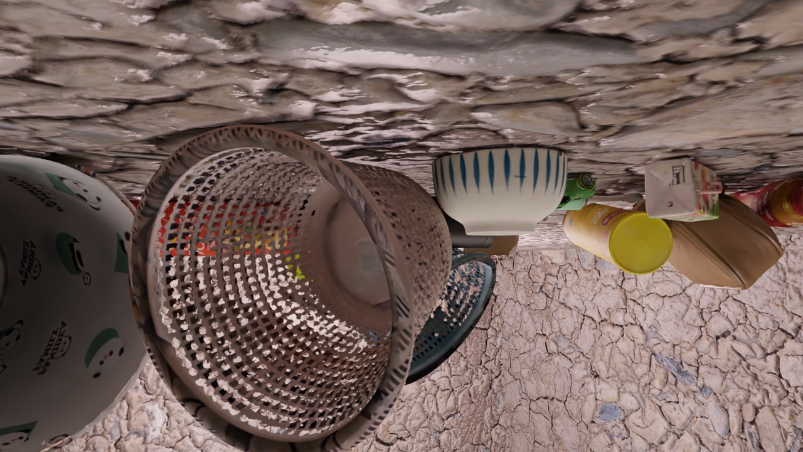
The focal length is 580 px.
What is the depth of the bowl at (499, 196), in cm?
50.1
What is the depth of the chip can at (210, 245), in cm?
71.2
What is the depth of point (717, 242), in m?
0.664
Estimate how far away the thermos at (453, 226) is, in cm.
72.1
